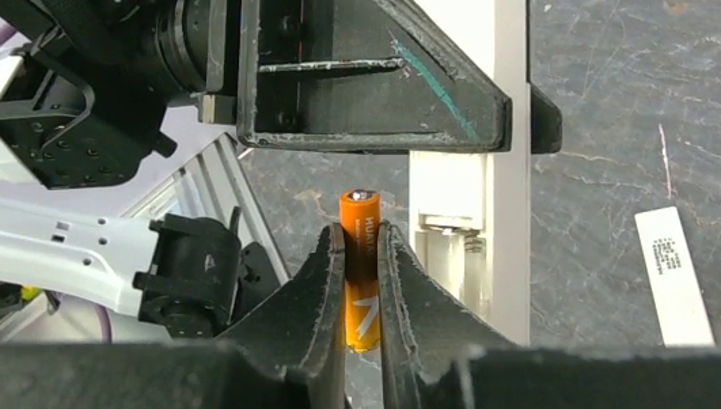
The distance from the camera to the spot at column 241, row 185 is 70 centimetres.
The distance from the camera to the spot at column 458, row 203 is 16 centimetres.
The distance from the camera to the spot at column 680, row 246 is 40 centimetres.
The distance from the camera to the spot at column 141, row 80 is 27 centimetres.
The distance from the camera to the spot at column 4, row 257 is 41 centimetres.
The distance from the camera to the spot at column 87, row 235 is 43 centimetres.
